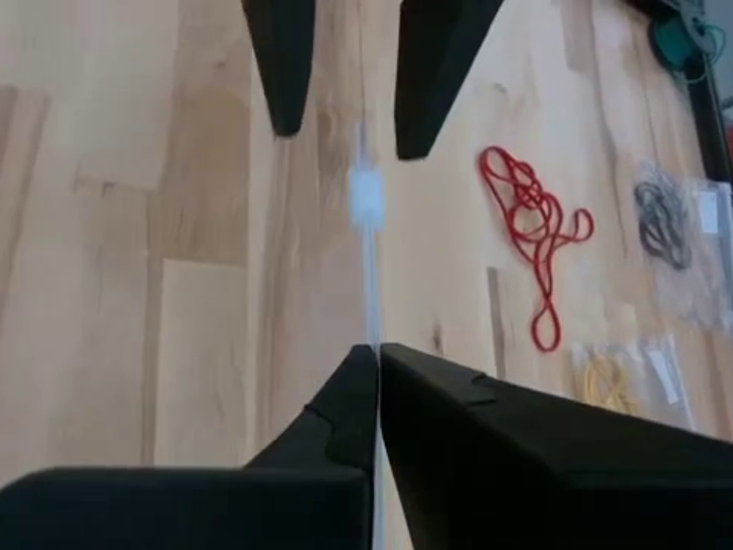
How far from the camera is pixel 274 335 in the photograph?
26.0 centimetres

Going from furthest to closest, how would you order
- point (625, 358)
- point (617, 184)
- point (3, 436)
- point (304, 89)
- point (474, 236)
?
1. point (617, 184)
2. point (625, 358)
3. point (474, 236)
4. point (3, 436)
5. point (304, 89)

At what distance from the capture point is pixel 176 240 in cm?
24.1

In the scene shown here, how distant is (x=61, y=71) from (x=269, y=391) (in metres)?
0.188

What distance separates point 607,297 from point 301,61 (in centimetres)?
38.9

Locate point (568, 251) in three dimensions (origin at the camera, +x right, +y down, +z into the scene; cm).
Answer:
(16.3, -1.9, 41.5)

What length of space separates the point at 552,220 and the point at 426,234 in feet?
0.439

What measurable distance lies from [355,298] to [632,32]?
489mm

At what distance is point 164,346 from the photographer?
227 mm

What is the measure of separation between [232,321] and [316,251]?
0.065 m

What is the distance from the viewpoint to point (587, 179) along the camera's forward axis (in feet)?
1.481

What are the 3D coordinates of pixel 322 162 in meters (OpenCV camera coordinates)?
(-0.027, -0.068, 0.300)

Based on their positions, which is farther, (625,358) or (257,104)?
(625,358)

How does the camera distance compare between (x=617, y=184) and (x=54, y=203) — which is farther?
(x=617, y=184)

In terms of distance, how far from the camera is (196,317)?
23.9cm

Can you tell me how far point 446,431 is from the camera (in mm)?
70

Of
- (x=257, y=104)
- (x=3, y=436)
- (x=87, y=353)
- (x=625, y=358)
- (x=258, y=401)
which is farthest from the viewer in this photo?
(x=625, y=358)

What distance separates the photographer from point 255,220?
0.878ft

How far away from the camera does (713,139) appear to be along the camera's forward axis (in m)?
0.583

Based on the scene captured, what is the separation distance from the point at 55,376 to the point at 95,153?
0.347 ft

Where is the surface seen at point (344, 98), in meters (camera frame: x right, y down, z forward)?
(-0.015, -0.114, 0.320)

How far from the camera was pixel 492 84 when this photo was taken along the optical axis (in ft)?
1.336

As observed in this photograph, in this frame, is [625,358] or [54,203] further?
[625,358]
